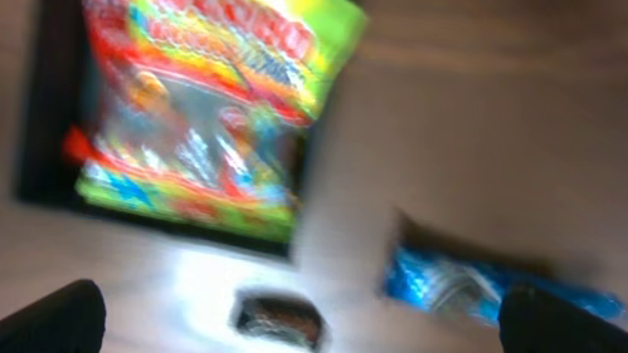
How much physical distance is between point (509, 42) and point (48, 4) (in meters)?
0.336

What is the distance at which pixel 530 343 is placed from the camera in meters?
0.086

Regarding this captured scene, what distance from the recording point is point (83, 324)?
0.087m

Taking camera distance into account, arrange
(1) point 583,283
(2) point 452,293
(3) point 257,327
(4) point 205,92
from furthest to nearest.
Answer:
(1) point 583,283
(3) point 257,327
(2) point 452,293
(4) point 205,92

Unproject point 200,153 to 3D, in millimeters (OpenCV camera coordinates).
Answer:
(-76, -15, 272)

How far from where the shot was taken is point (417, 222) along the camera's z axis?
1.164 ft

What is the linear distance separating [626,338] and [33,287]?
16.80 inches

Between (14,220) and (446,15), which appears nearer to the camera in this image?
(446,15)

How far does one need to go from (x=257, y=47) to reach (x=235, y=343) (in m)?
0.262

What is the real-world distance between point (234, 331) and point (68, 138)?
0.215 meters

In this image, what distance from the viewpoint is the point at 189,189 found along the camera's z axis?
278 mm

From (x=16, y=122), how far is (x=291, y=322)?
0.288 m

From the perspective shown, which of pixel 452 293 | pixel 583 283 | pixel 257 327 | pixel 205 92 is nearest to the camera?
pixel 205 92

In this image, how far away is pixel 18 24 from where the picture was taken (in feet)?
1.048

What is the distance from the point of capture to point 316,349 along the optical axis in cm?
34.9

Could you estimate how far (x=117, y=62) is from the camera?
0.270 m

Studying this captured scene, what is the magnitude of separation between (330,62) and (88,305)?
0.227 meters

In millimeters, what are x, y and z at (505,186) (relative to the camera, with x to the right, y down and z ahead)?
(161, 8, 350)

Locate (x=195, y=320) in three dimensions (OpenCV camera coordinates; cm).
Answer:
(-10.7, 13.0, 36.8)

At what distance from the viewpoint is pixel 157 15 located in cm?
26.3

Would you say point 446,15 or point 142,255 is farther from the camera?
point 142,255

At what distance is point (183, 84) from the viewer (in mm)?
267

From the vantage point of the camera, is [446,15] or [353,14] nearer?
[353,14]
